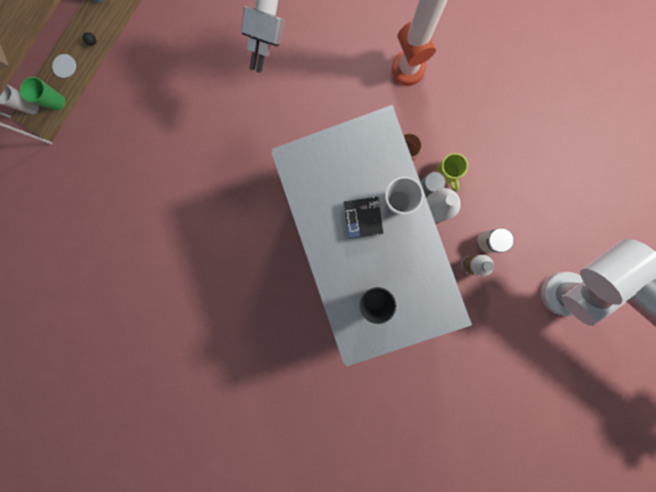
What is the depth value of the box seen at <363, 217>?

Roughly 0.80 metres from the viewpoint.

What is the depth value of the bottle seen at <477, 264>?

Roughly 1.09 metres from the viewpoint.

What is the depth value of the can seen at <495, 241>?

Roughly 1.10 metres from the viewpoint.

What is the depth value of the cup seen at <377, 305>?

Roughly 0.81 metres from the viewpoint.

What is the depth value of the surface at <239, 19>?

Roughly 1.28 metres from the viewpoint.

